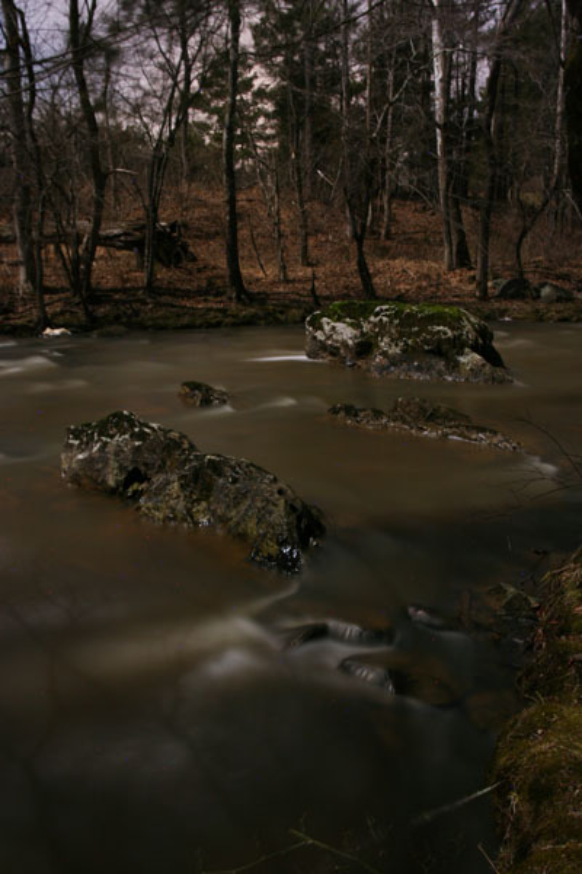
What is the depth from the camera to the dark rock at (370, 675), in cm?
302.7
